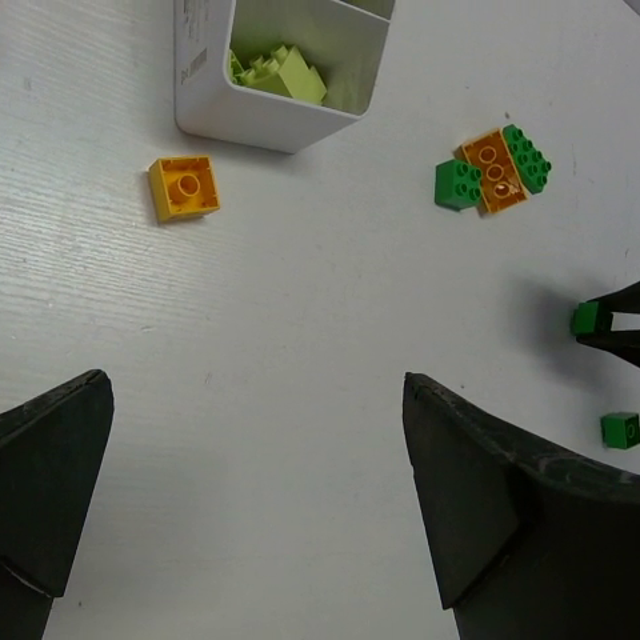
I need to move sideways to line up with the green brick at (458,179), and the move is 150 millimeters to the right.
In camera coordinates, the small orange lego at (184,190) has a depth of 309 millimeters.
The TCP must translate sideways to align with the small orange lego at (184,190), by 49 millimeters to the left.
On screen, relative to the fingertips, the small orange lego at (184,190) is higher.
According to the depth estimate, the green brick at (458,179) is 416 millimeters from the camera.
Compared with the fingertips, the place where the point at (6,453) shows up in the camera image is lower.
